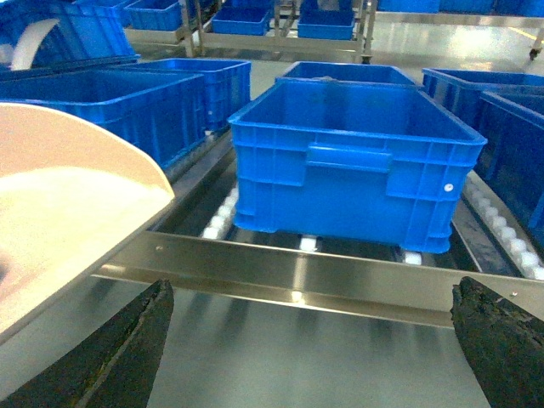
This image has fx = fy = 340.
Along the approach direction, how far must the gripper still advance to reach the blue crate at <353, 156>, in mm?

about 318 millimetres

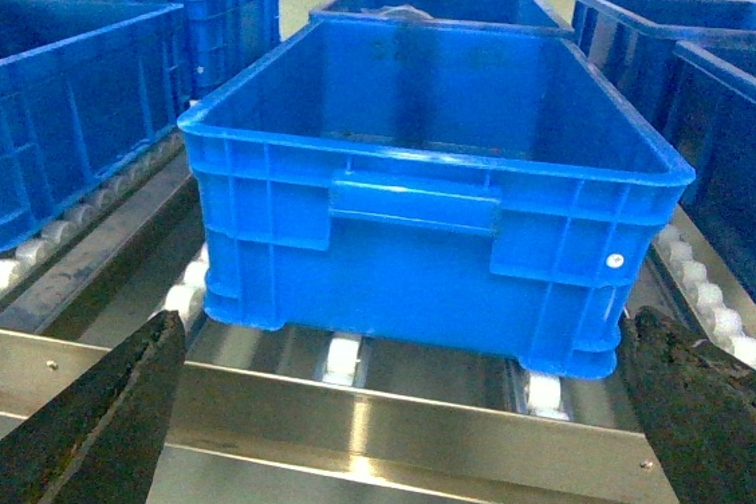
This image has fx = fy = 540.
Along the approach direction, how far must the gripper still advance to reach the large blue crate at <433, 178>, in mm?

about 216 millimetres

